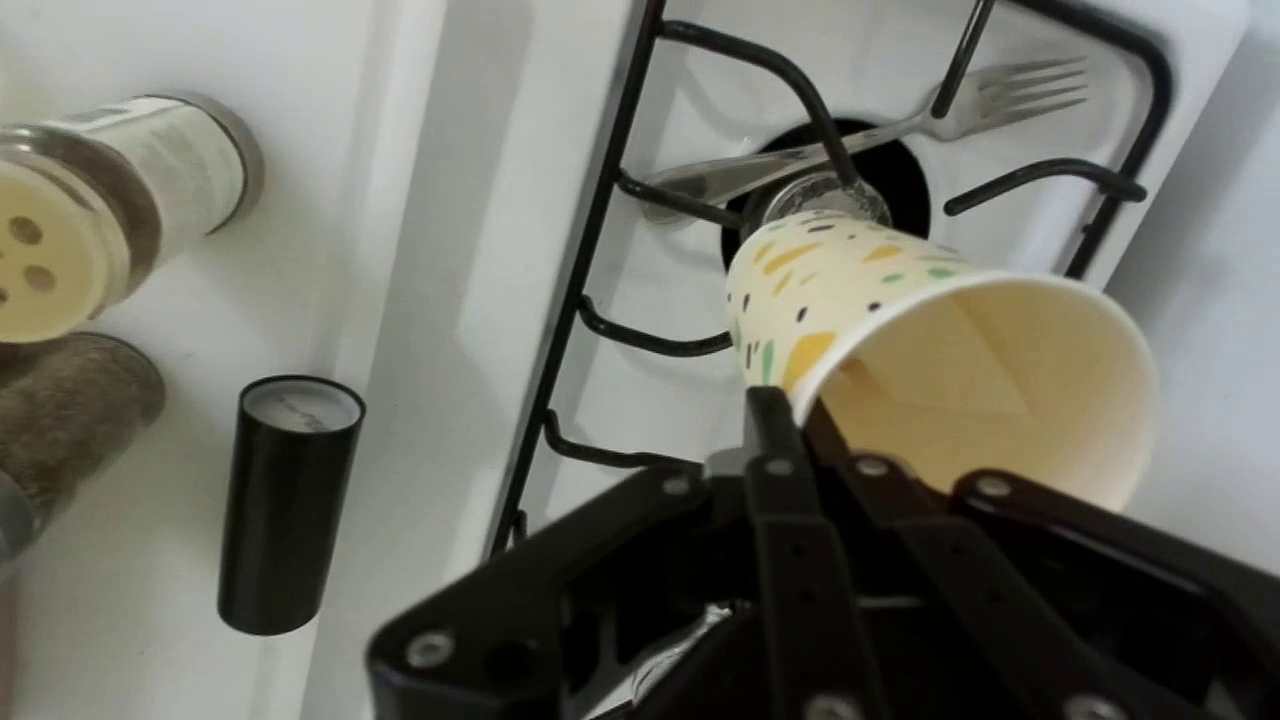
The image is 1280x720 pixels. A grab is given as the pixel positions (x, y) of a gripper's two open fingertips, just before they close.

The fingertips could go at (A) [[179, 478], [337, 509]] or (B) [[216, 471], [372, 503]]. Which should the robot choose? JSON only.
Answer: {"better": "B", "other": "finger_hits_object"}

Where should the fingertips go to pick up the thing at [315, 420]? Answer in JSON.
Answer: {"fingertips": [[222, 478], [367, 501]]}

